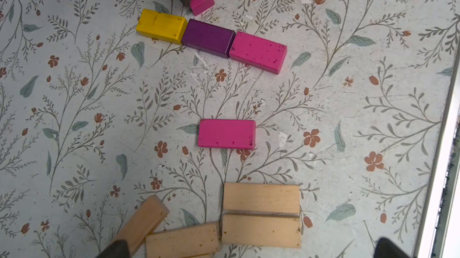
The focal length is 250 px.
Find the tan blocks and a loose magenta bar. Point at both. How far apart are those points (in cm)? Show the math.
Tan blocks: at (261, 221), depth ≈ 23.8 cm
Loose magenta bar: at (226, 133), depth ≈ 26.0 cm
Difference across the image ≈ 8.5 cm
Depth difference = 26.0 - 23.8 = 2.2 cm
Total distance = √(difference across the image² + depth difference²) = √(8.5² + 2.2²) = 8.8 cm
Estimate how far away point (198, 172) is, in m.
0.271
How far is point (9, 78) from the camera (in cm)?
33.9
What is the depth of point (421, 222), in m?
0.229
